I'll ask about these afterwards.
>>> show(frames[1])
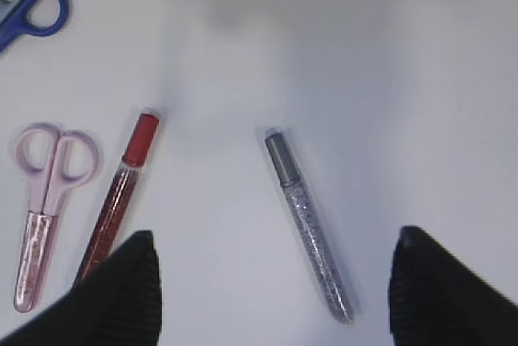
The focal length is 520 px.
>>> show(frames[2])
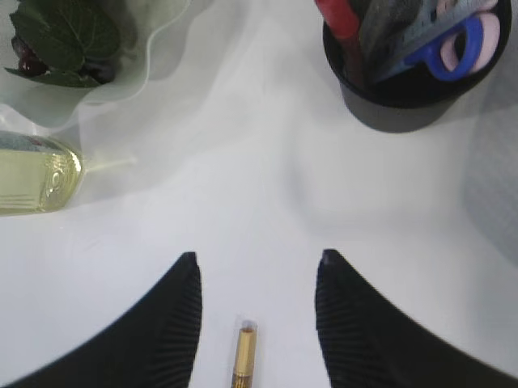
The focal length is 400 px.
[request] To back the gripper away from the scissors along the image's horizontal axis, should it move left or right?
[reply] Left
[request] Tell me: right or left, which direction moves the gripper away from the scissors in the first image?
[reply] Right
